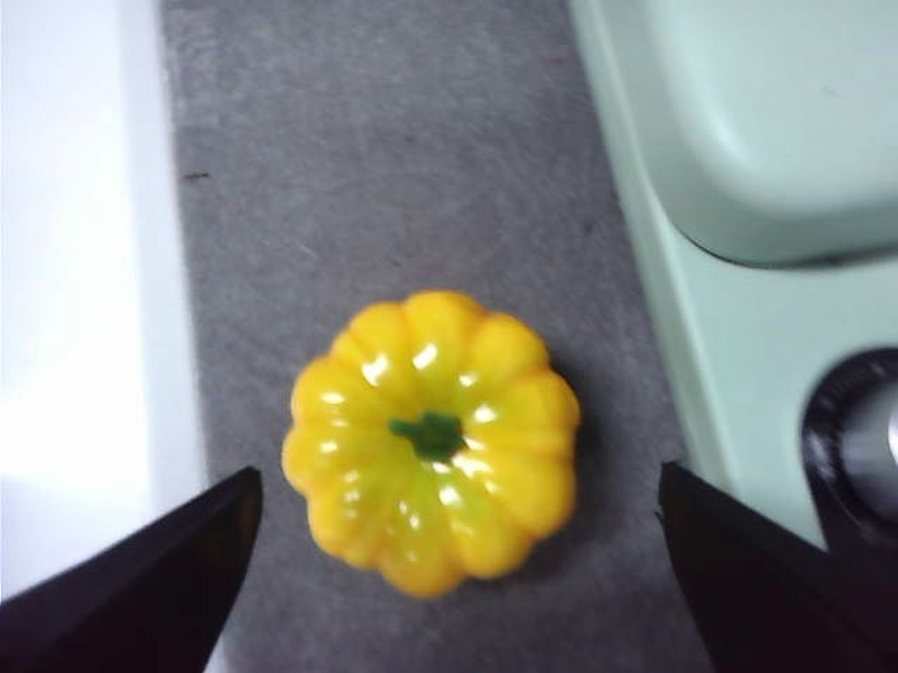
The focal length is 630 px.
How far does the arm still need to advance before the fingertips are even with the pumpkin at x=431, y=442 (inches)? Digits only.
1.2
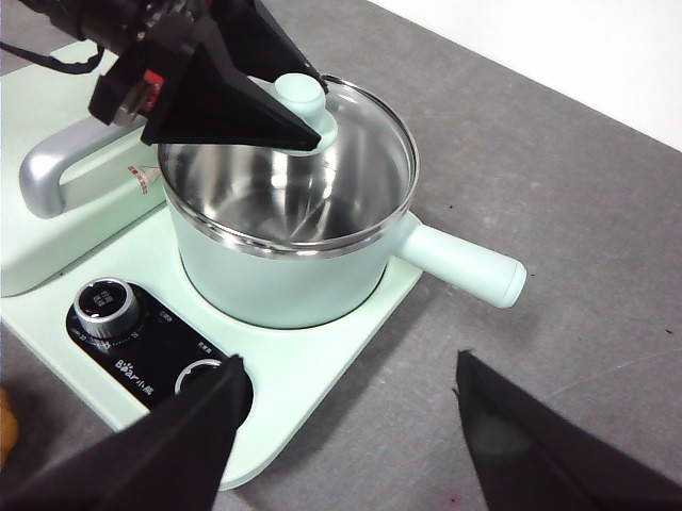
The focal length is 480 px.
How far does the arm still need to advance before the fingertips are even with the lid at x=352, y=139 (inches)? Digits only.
8.8
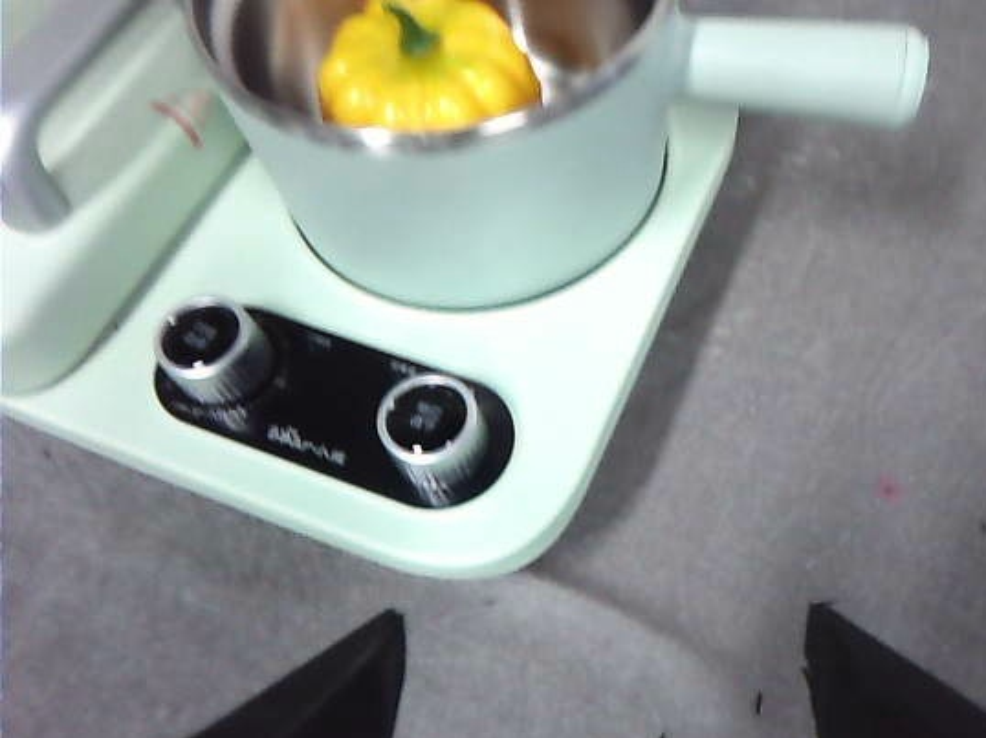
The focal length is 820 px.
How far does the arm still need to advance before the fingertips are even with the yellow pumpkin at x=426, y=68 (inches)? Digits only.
8.4
